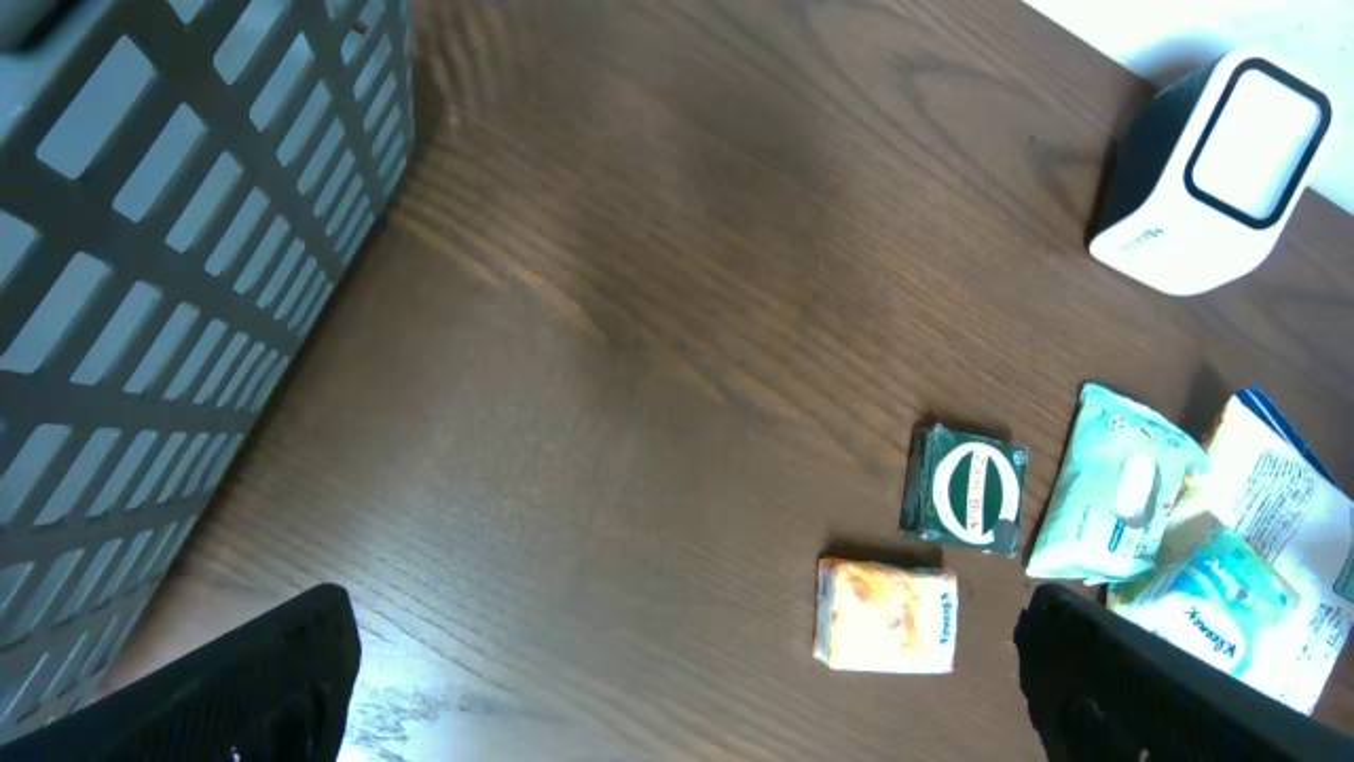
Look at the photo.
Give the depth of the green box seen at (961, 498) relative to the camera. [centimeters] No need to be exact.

38

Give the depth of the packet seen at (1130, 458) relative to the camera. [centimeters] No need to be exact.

40

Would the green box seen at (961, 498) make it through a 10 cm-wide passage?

Yes.

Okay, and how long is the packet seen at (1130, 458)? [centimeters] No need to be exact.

11

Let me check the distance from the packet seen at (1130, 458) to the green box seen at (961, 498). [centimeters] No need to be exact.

11

